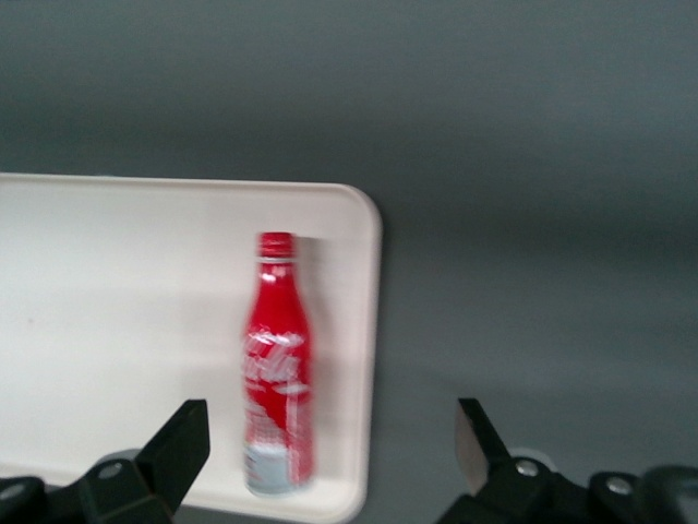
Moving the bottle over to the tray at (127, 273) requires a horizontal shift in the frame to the left.
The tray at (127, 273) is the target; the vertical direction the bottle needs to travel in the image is up.
